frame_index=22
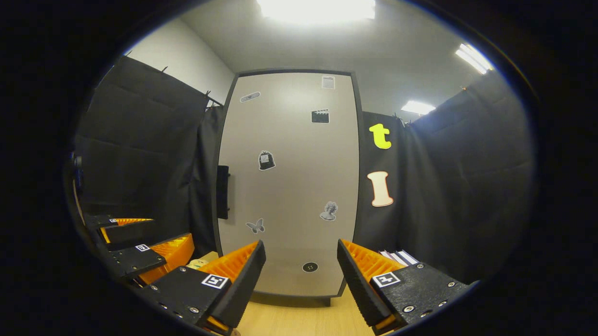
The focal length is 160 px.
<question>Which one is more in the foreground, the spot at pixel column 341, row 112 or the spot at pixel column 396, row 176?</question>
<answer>spot at pixel column 341, row 112</answer>
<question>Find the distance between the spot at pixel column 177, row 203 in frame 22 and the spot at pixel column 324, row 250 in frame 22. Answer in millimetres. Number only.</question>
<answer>1023</answer>
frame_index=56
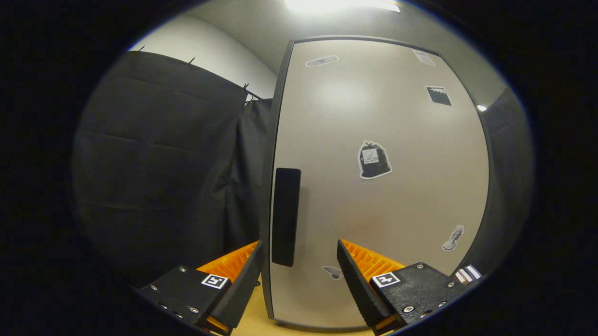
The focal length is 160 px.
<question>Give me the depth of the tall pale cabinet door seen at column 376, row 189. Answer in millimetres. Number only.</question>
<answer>172</answer>
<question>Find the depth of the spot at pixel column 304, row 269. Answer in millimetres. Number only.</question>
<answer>187</answer>
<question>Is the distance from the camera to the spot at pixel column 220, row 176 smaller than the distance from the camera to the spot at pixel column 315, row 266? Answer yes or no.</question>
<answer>no</answer>
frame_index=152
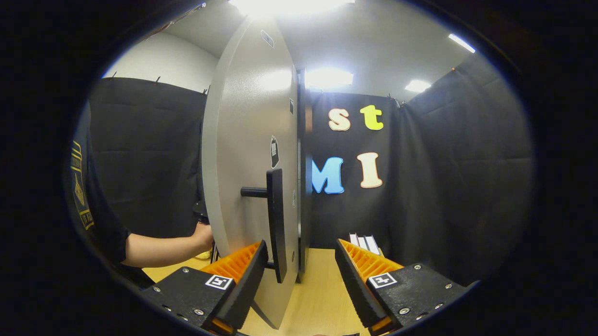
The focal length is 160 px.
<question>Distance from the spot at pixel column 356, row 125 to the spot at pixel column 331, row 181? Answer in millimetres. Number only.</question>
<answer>456</answer>
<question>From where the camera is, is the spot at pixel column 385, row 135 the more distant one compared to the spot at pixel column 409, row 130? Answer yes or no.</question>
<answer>yes</answer>
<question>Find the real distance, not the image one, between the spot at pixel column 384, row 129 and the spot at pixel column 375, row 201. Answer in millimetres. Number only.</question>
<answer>547</answer>
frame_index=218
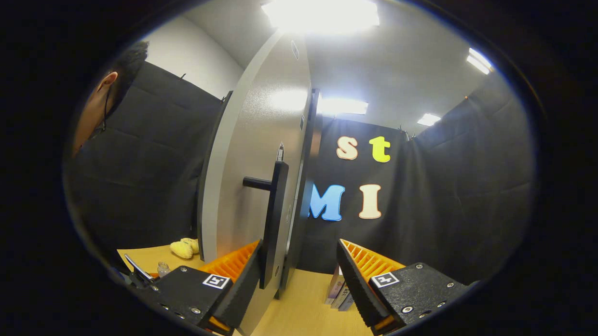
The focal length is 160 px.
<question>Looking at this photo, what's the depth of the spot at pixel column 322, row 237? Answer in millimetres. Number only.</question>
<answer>807</answer>
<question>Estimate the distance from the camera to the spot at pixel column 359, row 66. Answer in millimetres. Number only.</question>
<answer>1321</answer>
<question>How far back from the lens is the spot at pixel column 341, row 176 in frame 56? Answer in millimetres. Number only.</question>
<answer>189</answer>
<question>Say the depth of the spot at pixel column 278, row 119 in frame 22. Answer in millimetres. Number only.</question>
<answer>369</answer>
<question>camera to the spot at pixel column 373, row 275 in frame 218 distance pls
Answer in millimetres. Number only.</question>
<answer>66</answer>
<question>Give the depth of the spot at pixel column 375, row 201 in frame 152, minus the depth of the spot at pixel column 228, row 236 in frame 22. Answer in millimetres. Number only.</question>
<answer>494</answer>
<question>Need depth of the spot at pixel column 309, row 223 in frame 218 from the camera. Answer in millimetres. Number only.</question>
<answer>846</answer>
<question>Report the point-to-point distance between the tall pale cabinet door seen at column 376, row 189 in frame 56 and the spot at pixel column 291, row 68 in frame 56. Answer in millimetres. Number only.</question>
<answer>276</answer>
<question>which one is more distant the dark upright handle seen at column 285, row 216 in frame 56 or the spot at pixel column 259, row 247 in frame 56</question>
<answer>dark upright handle seen at column 285, row 216 in frame 56</answer>
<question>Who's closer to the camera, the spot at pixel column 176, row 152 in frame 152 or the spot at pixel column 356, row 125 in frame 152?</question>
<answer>spot at pixel column 176, row 152 in frame 152</answer>
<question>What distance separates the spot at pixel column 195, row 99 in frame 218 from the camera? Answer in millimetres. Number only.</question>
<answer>668</answer>
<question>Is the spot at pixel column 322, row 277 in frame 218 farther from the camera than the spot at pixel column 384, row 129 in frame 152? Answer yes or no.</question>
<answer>no</answer>
